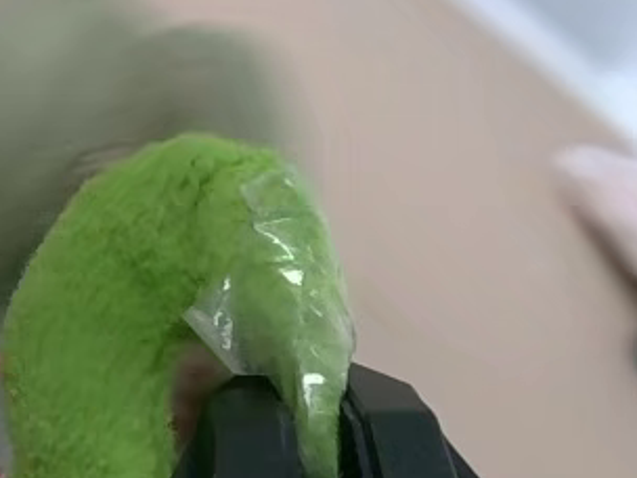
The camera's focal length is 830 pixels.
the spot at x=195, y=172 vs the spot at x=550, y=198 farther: the spot at x=550, y=198
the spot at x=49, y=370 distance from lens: 10 cm
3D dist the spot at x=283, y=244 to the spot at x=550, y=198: 61 cm
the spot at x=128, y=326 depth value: 10 cm
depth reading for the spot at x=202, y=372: 10 cm
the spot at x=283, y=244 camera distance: 9 cm
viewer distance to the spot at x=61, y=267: 10 cm
